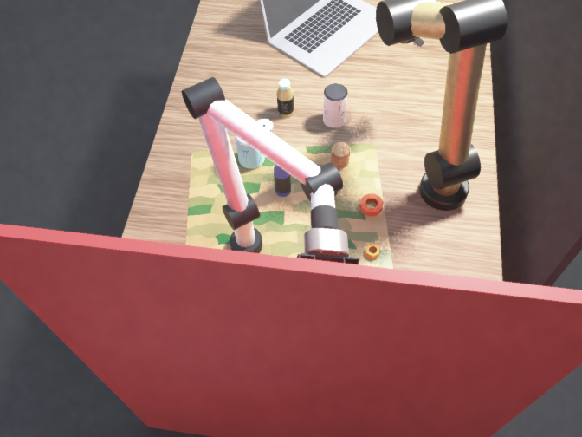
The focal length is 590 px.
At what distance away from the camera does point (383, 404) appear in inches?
53.07

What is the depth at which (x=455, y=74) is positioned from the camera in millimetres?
1276

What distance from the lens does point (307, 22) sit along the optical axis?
76.59 inches

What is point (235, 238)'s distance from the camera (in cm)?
149.3

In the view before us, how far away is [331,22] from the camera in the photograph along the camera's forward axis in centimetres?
194.2

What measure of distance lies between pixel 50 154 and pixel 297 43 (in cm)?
135.3

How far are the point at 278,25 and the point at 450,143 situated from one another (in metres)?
0.784

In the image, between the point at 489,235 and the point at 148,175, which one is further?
the point at 148,175

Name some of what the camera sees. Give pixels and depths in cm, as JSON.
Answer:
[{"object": "bottle", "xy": [281, 181], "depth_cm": 153.6}, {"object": "cylinder", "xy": [340, 154], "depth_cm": 160.0}, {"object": "laptop", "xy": [319, 30], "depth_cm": 192.4}]

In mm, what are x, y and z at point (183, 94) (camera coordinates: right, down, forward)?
(-216, -248, 1177)

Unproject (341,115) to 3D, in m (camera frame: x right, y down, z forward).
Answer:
(0.144, -0.292, 1.679)

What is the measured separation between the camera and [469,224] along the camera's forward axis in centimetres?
154.1

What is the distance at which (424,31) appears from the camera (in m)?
1.255

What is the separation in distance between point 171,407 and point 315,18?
1309 millimetres

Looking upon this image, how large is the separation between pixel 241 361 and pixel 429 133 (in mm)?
877

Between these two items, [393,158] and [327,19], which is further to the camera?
[327,19]

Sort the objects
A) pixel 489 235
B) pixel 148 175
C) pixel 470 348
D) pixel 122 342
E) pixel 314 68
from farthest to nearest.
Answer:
pixel 314 68 > pixel 148 175 > pixel 489 235 > pixel 122 342 > pixel 470 348

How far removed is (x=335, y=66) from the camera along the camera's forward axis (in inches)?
72.38
